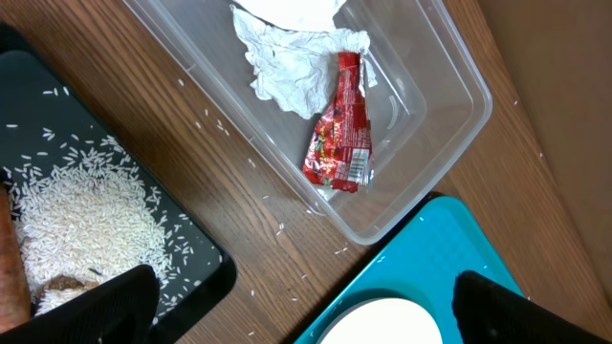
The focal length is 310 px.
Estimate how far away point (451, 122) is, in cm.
30.0
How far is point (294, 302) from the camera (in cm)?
33.9
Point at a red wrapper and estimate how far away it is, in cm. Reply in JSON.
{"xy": [338, 156], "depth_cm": 31.4}
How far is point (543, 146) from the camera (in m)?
0.46
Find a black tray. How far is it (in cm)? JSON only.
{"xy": [34, 110], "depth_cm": 24.4}
